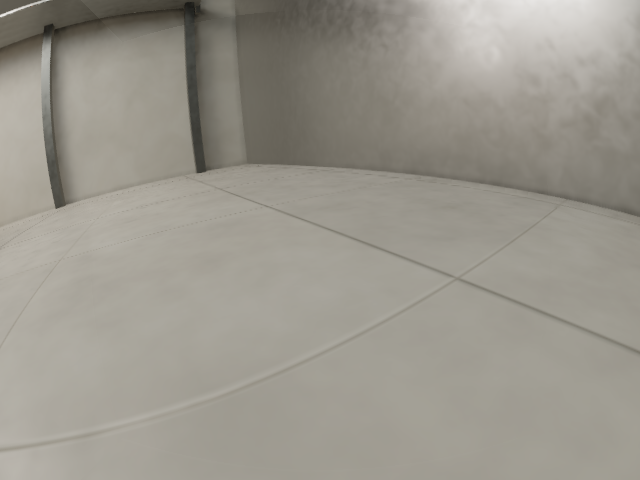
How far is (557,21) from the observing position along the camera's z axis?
0.416 metres

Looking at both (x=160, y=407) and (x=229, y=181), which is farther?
(x=229, y=181)

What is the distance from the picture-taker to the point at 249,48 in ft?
6.444

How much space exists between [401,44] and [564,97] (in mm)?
610

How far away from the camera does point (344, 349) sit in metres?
0.200

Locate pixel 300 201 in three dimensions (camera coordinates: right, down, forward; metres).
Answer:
(-0.047, -0.093, 0.704)

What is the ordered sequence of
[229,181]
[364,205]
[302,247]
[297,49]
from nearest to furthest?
1. [302,247]
2. [364,205]
3. [229,181]
4. [297,49]

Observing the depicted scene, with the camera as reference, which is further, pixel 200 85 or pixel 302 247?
pixel 200 85

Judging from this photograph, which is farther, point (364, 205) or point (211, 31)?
point (211, 31)

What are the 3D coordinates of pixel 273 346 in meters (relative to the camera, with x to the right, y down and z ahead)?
(-0.035, 0.080, 0.209)

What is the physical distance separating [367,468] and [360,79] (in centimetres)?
128.3

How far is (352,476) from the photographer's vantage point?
4.19 inches

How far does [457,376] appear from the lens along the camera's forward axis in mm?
159

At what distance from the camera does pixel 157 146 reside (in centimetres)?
208.1

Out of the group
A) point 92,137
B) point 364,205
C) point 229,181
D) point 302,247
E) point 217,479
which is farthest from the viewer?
point 92,137

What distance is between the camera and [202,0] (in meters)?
1.862

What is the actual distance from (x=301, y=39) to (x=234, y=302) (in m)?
1.609

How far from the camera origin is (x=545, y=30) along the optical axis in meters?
0.457

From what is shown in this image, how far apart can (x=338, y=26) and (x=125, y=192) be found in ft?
5.425

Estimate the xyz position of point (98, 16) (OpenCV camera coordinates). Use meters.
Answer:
(-1.816, -1.833, 1.396)

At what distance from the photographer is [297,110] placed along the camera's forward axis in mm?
1599

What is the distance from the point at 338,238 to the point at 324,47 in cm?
124.6
